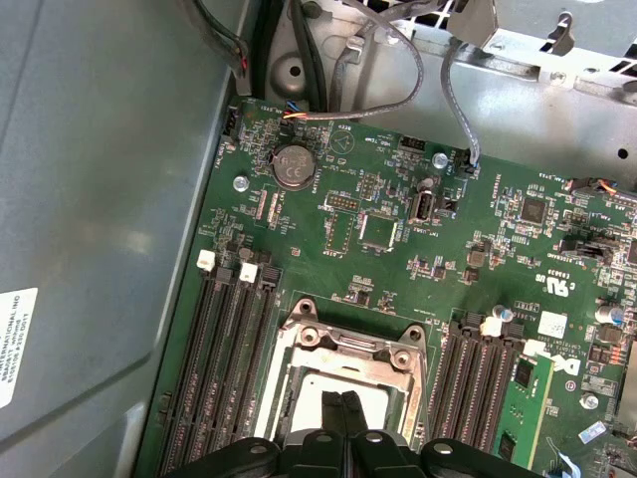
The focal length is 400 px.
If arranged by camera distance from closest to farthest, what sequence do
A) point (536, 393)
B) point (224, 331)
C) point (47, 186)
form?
point (47, 186), point (536, 393), point (224, 331)

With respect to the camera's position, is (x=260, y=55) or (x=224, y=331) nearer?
(x=224, y=331)

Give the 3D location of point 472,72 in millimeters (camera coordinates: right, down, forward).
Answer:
(84, -94, 214)

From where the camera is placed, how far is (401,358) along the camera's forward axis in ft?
0.619

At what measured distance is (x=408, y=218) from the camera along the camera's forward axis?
7.73 inches

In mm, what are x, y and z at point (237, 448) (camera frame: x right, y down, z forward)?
(-21, 54, 103)

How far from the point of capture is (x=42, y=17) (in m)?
0.078

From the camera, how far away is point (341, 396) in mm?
150

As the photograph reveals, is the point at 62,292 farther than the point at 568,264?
No

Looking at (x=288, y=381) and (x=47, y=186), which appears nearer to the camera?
(x=47, y=186)

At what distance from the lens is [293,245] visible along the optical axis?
0.196 m

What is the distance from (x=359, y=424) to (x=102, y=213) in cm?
10.3

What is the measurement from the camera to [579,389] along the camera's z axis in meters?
0.194

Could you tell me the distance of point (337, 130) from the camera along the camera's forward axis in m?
0.199

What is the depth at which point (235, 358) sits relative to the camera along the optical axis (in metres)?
0.190

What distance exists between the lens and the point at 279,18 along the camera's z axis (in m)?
0.217

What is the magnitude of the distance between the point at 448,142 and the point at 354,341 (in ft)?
0.382

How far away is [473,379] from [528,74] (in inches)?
6.51

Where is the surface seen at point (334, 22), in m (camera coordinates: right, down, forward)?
(0.009, -0.123, 0.217)

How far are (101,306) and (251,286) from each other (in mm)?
72

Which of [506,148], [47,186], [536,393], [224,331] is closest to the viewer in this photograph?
[47,186]

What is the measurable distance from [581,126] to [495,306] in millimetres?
111

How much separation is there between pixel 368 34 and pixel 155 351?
19.7cm
